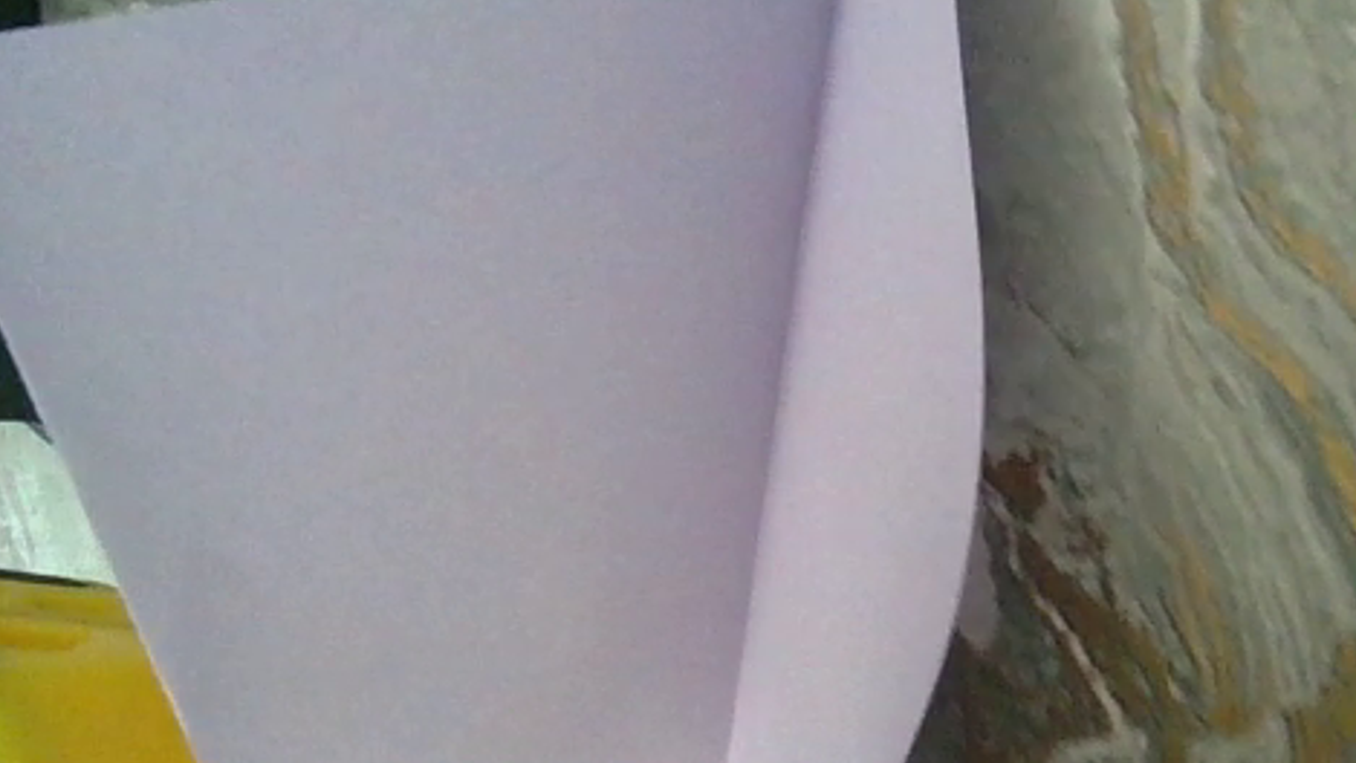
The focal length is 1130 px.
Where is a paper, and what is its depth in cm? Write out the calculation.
Position in the image: (490, 322)
Edges: (121, 588), (978, 420)
Apparent span = sqrt((978 - 121)^2 + (588 - 420)^2) = 873 px
True span: about 7.8 cm
Depth = focal length * true span / apparent span = 1130 * 7.8 / 873 = 10.1 cm
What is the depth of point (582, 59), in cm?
9.5
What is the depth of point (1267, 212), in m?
0.08
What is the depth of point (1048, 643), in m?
0.10
